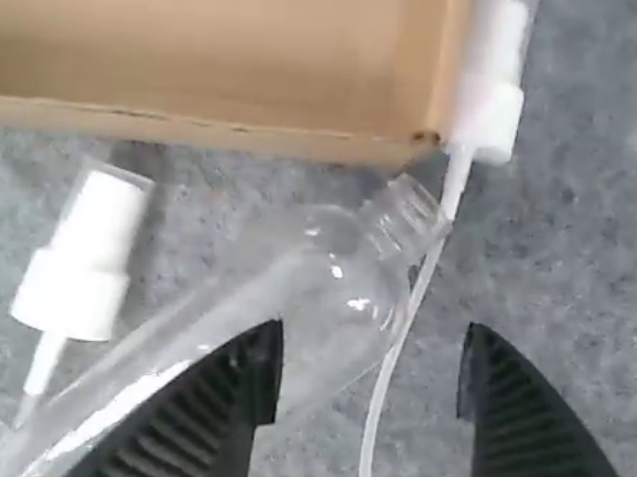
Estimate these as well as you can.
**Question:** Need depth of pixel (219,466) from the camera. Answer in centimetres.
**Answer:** 9.7

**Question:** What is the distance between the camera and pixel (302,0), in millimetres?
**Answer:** 198

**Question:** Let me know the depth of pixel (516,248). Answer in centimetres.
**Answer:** 19.2

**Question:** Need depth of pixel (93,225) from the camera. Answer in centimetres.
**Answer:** 18.7

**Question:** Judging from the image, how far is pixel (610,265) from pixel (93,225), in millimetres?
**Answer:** 152

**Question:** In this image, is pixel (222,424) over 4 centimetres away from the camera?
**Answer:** yes

